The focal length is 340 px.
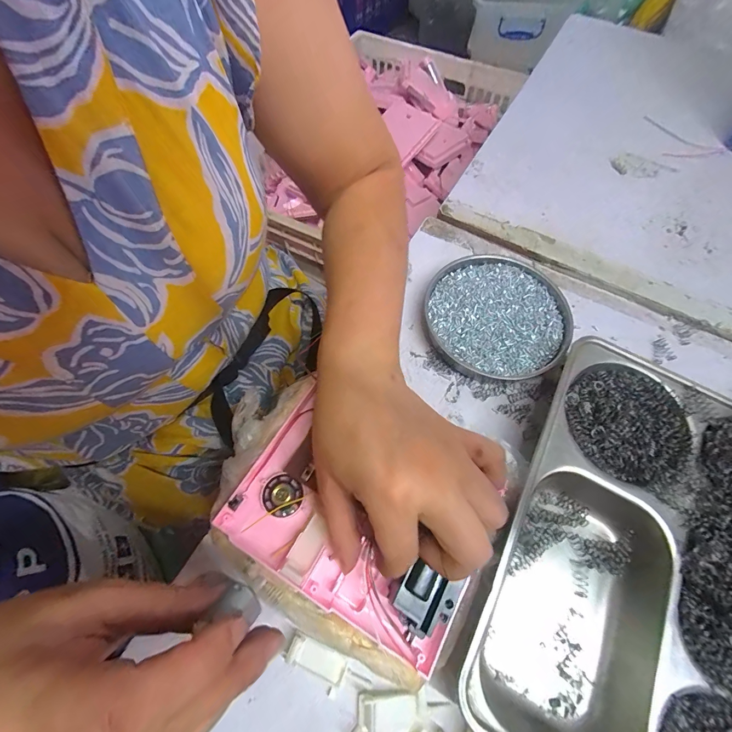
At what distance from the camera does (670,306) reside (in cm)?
35.7

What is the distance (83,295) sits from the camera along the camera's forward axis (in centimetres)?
16.5

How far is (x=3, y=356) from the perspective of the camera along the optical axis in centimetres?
15.4

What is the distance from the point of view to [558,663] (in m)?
0.232

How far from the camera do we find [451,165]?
2.724 ft

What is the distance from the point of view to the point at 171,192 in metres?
0.178

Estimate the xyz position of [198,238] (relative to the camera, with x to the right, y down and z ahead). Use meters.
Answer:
(-0.095, -0.073, 0.197)

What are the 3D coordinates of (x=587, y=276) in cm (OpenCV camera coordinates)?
(23.5, -9.5, 36.6)

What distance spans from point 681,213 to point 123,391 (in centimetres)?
58.8

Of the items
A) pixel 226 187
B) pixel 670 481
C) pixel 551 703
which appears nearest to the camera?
pixel 226 187

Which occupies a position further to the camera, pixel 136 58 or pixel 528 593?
pixel 528 593

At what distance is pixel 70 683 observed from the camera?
10.8 centimetres

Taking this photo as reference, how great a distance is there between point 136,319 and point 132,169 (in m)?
0.073

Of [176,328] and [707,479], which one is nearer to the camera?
[176,328]

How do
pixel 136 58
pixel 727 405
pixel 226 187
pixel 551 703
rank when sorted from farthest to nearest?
pixel 727 405 > pixel 551 703 > pixel 226 187 > pixel 136 58

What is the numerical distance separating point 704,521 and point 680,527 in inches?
0.58

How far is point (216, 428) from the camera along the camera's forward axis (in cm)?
33.1

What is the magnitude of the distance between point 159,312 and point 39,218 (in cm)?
6.3

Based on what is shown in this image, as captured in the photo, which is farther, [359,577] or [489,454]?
[359,577]

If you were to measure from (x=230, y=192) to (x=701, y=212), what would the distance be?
51.6cm

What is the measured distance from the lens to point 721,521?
0.759 ft

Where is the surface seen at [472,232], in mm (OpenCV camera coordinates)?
(123, -154, 399)

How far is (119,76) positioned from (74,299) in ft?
0.324
